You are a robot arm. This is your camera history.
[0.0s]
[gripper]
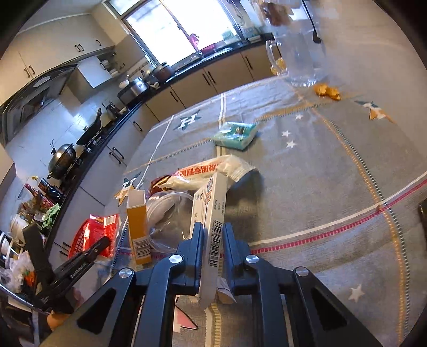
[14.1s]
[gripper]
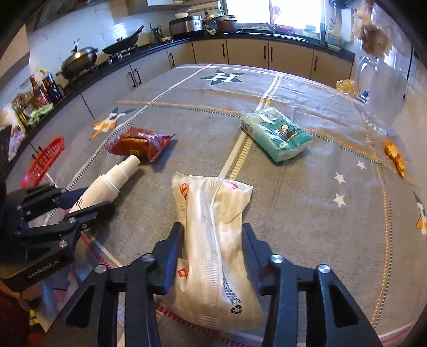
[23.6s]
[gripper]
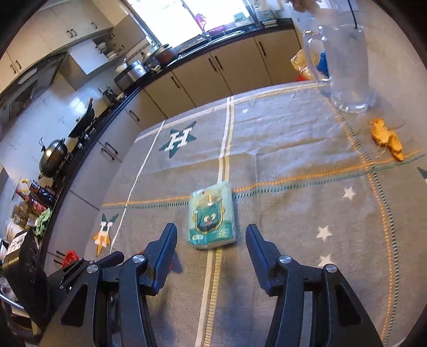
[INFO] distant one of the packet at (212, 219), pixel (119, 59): pixel (119, 59)
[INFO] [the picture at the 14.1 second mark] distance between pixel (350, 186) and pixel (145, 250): 22.0 centimetres
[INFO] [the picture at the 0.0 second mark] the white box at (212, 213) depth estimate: 11.8 centimetres
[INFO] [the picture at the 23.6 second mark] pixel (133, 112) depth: 119.1 centimetres
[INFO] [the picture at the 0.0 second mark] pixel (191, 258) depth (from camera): 8.2 centimetres
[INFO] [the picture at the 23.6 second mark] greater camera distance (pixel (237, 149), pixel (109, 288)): pixel (237, 149)
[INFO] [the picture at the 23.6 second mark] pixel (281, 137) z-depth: 22.4 centimetres
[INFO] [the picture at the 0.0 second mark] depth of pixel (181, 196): 20.1 centimetres
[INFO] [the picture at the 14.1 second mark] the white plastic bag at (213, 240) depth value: 9.7 centimetres
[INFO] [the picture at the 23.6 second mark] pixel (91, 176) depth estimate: 83.8 centimetres
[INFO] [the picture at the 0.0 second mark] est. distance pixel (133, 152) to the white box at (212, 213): 136.9 centimetres
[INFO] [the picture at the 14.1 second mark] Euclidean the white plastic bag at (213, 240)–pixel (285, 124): 15.4 centimetres
